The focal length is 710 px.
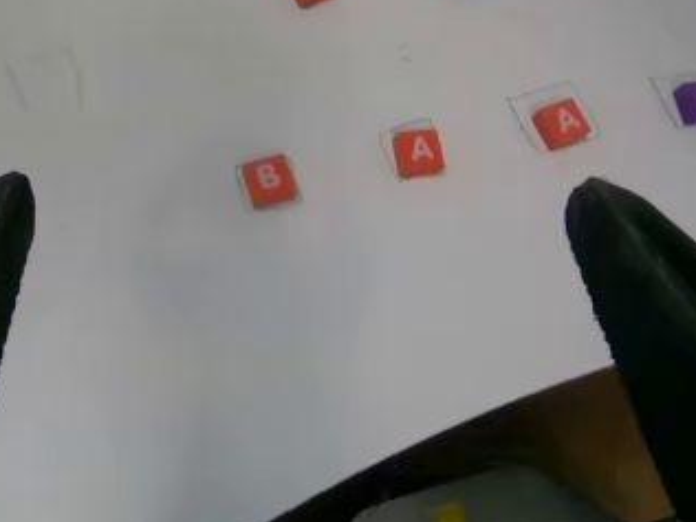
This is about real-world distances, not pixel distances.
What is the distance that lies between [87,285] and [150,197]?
0.245 ft

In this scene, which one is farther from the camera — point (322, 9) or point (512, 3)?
point (512, 3)

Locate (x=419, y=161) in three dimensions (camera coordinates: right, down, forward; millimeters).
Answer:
(48, -70, 511)

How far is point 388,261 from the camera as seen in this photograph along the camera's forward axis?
49.9 cm

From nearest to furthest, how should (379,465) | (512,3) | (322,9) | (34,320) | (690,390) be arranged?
1. (690,390)
2. (34,320)
3. (379,465)
4. (322,9)
5. (512,3)

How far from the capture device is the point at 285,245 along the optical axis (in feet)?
1.593

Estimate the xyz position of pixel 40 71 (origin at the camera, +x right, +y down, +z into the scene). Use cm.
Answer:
(-22.3, -13.8, 48.4)

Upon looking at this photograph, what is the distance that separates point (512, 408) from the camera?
19.62 inches

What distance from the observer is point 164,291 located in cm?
45.8

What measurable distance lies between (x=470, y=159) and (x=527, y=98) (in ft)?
0.245

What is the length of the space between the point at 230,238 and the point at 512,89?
25.1cm

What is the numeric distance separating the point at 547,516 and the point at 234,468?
24.82 inches

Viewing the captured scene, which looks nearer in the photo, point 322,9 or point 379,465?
point 379,465

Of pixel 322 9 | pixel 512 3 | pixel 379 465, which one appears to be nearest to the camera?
pixel 379 465

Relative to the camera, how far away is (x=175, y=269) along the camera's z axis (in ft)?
1.521

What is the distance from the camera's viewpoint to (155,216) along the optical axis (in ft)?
1.545

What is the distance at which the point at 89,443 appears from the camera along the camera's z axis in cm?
42.0

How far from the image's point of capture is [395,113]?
1.760ft

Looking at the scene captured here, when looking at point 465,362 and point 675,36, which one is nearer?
point 465,362

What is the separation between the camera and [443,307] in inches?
19.61

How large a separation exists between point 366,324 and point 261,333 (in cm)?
7.1

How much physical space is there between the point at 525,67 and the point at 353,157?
16.4 centimetres

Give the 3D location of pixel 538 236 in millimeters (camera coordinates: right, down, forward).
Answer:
(132, -18, 530)
